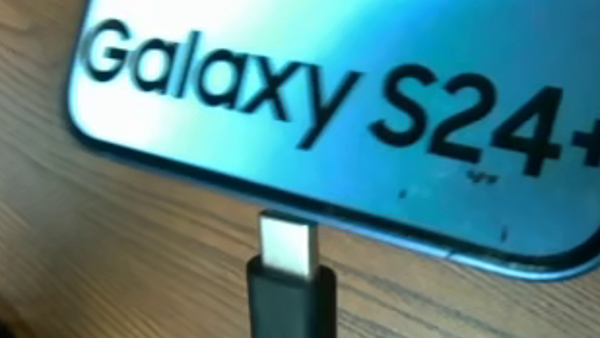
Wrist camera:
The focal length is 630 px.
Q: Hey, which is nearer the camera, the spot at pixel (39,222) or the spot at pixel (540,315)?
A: the spot at pixel (540,315)
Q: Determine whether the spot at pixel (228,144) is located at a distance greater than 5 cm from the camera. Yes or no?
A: yes
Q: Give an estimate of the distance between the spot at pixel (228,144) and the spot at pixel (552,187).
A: approximately 4 cm
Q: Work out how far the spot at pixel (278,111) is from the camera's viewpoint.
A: approximately 7 cm
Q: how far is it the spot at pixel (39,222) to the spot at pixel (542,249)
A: approximately 39 cm
